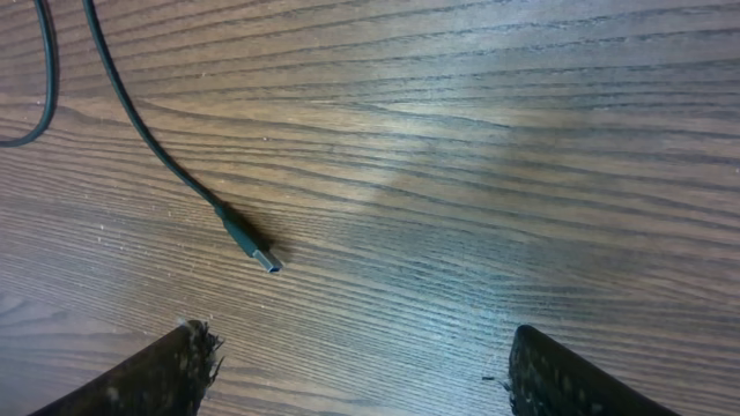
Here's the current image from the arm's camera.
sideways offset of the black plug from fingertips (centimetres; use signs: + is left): +7
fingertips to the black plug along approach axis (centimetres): 10
